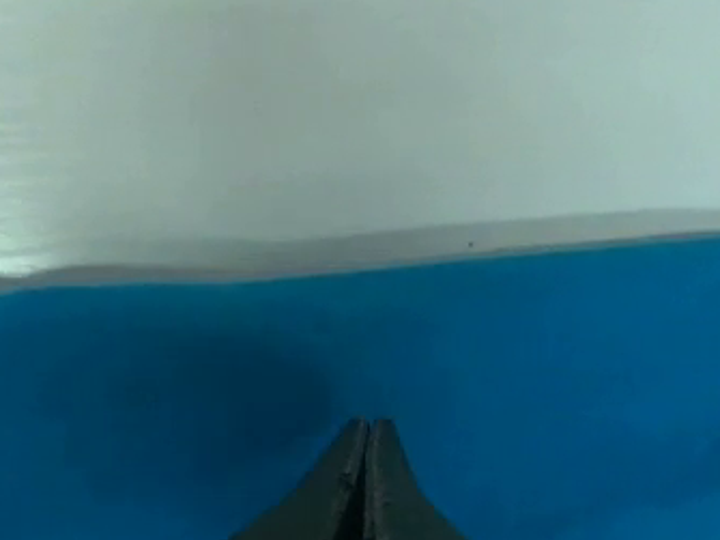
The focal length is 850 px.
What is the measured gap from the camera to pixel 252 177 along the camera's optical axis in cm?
17.4

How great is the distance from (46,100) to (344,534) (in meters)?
0.107

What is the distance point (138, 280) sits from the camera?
0.169 metres

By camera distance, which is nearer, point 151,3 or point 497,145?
point 151,3

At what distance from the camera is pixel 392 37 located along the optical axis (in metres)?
0.180

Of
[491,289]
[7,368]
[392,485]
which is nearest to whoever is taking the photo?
[392,485]

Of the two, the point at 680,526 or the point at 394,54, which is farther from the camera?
the point at 680,526

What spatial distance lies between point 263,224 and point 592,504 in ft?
0.334

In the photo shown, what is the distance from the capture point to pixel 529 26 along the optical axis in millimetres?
188

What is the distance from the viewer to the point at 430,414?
184mm

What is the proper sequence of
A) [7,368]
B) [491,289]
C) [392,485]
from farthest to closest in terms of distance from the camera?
[491,289]
[7,368]
[392,485]

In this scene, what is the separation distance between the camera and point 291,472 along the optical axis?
17.8cm

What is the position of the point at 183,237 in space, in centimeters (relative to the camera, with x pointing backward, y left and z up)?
(-17.1, 3.5, 0.6)

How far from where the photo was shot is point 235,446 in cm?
17.4

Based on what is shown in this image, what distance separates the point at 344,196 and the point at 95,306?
0.055m

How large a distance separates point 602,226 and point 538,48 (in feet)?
0.141

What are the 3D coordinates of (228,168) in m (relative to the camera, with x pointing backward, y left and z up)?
(-0.173, 0.026, 0.020)

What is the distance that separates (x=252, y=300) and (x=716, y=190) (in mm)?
116

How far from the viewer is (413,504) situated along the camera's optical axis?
4.03 inches

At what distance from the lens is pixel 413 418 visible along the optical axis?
0.601 ft

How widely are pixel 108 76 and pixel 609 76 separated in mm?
109

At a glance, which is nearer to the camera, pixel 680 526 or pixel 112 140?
pixel 112 140

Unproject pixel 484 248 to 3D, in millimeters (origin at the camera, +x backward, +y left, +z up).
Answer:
(-188, -28, 5)
